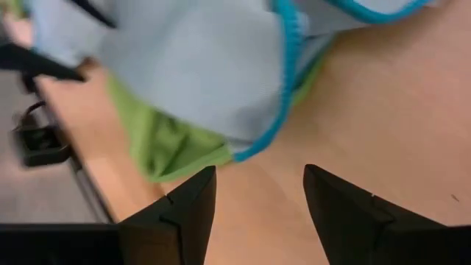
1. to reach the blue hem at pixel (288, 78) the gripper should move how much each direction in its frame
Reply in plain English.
In gripper coordinates, the offset from the fingertips to the blue hem at pixel (288, 78) is 0.6 in right, 1.6 in up and 0.9 in forward.
